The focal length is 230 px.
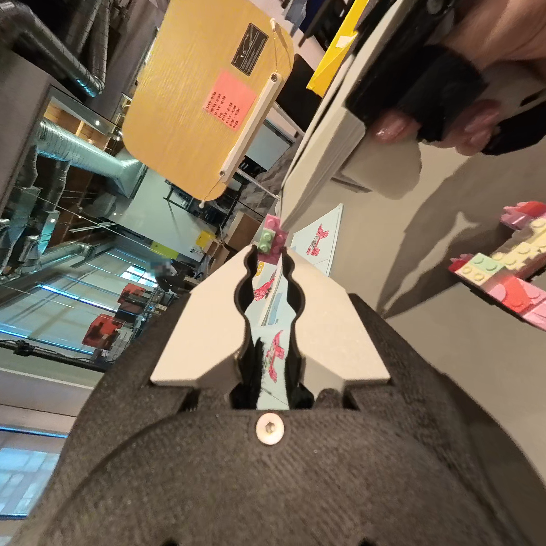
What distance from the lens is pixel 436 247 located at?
0.192 m

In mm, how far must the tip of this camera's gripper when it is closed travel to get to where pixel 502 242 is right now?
154

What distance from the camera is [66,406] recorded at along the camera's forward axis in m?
2.660

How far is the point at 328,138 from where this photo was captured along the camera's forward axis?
4.01 inches

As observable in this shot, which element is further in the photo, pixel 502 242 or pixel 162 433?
pixel 502 242

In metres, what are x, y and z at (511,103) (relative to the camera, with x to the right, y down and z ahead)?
(0.120, -0.086, 0.115)

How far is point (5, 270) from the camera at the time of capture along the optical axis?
130.35 inches

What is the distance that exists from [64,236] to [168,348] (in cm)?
652.0

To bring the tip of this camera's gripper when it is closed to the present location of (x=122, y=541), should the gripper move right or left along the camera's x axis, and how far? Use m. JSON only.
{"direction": "left", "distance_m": 0.024}

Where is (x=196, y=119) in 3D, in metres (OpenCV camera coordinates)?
(-0.151, -0.303, 0.452)

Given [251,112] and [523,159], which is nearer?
[523,159]

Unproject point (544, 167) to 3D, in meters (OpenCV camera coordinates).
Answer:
(0.181, -0.070, 0.153)

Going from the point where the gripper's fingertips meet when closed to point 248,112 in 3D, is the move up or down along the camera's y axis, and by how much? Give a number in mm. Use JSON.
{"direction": "up", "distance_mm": 297}

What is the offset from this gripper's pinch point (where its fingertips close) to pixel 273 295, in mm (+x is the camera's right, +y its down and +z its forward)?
(0, 55, 247)

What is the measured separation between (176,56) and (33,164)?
3.701 metres

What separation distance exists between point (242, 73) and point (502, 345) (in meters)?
0.543

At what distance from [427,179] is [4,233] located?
429.5 cm

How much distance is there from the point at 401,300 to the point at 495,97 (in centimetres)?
13.8

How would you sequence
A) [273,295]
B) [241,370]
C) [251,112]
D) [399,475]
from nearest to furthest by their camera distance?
[399,475], [241,370], [273,295], [251,112]

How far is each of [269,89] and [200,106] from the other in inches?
5.45

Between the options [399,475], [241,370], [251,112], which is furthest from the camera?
[251,112]

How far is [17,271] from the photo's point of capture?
346.1 centimetres

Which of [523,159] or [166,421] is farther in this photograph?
[523,159]

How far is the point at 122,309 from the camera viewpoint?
4.237 meters

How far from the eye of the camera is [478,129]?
12.3 cm

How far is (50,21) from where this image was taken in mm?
2364

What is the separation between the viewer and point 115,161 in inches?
194.34
